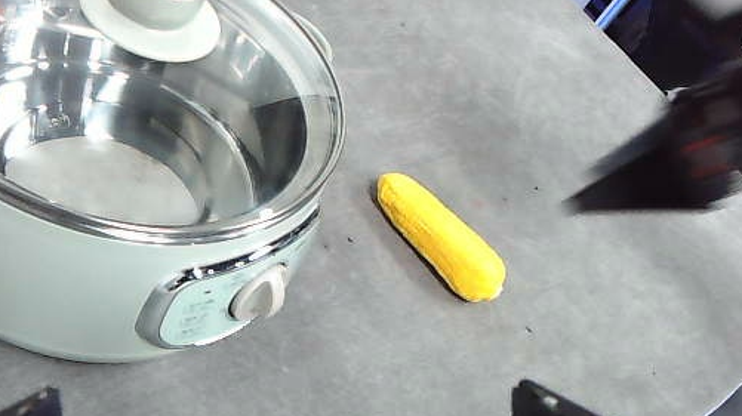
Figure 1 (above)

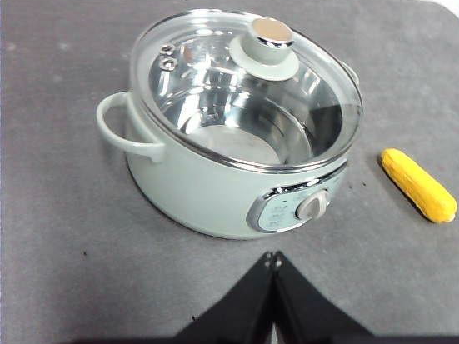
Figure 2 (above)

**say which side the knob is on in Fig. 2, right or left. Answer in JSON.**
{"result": "right"}

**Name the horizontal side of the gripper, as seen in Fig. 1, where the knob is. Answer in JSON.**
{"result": "left"}

